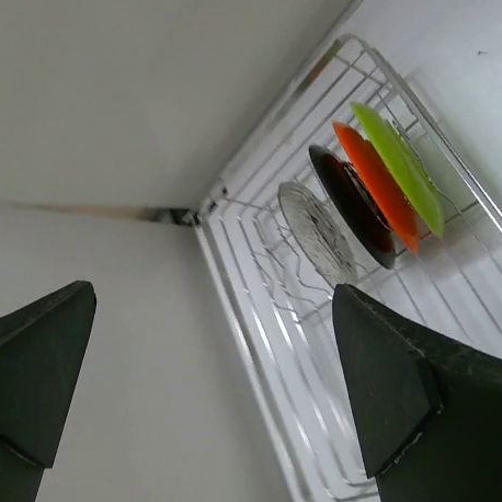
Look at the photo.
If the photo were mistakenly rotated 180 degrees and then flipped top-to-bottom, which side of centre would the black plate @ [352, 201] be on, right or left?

Left

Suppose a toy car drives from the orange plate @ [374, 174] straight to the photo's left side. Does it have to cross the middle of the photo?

Yes

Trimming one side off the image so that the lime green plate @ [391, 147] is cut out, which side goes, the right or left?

Right

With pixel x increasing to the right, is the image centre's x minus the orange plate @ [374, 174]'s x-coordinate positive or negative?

Negative

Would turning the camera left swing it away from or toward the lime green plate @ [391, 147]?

Away from

